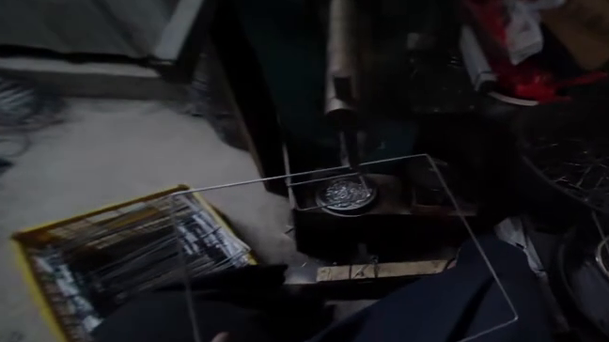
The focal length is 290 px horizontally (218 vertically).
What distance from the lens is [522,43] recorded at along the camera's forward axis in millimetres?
552

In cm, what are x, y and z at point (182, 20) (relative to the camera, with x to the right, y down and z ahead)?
(-12.3, -22.9, 47.8)

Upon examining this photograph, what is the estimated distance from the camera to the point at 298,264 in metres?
1.041

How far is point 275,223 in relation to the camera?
1.157m

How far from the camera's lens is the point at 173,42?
0.453 m

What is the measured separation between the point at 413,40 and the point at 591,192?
0.566 m

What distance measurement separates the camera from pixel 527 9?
0.539 m

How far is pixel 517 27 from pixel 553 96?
1.041 ft

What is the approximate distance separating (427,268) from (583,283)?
43.8 centimetres

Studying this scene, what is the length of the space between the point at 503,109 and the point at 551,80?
8.06 inches

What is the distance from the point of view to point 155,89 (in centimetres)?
148.0

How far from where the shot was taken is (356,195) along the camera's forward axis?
87.2 cm

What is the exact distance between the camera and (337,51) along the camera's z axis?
1.200ft

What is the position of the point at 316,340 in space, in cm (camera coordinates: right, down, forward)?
(1.0, 34.2, 45.1)

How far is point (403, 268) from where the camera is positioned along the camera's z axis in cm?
82.7

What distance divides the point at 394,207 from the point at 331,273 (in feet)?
1.027

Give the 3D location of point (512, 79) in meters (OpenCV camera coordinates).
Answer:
(0.539, -0.348, 0.709)
